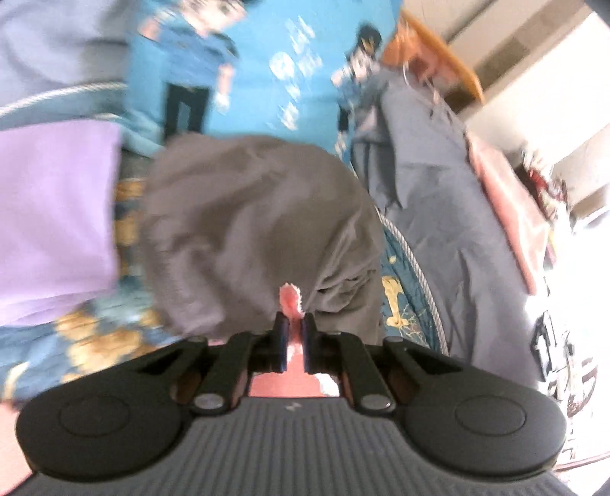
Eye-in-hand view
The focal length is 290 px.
whats closer to the camera the spot at (223, 250) or the spot at (378, 73)
1. the spot at (223, 250) 2. the spot at (378, 73)
Answer: 1.
Distance of the spot at (330, 267) from the lens?
1. 29.8 centimeters 2. 13.8 centimeters 3. 139.9 centimeters 4. 64.6 centimeters
Answer: 1.
Please tell me the depth of the spot at (272, 346) as seen from the camera.
1. 9.7 centimeters 2. 4.9 centimeters 3. 2.4 centimeters 4. 1.2 centimeters
Answer: 1.
Give the 3D distance separating the spot at (272, 346) and the spot at (82, 84).
1. 39.4 centimeters 2. 10.2 centimeters 3. 20.1 centimeters
Answer: 1.
What's the depth to the spot at (205, 30)?
1. 45.6 centimeters 2. 199.7 centimeters 3. 21.8 centimeters 4. 95.4 centimeters
Answer: 3.
